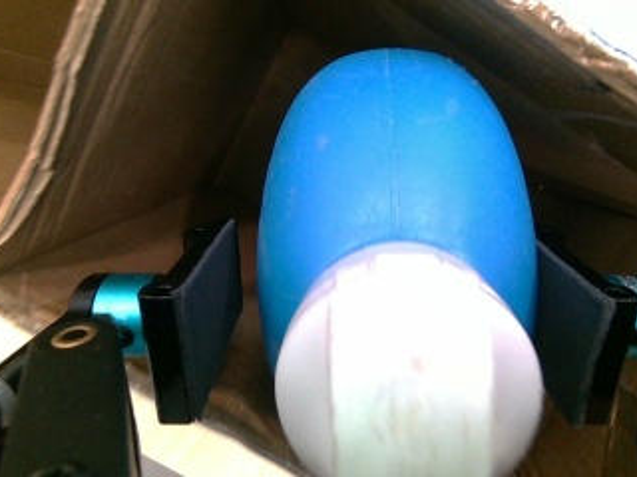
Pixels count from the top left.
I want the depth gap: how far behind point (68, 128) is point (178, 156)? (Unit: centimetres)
7.2
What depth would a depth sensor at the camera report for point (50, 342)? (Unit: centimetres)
6.6
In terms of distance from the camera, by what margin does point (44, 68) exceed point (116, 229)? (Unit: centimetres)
8.6
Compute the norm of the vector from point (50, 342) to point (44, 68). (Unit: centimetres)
20.1
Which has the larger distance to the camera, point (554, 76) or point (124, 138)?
point (124, 138)
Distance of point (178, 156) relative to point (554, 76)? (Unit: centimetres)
11.9
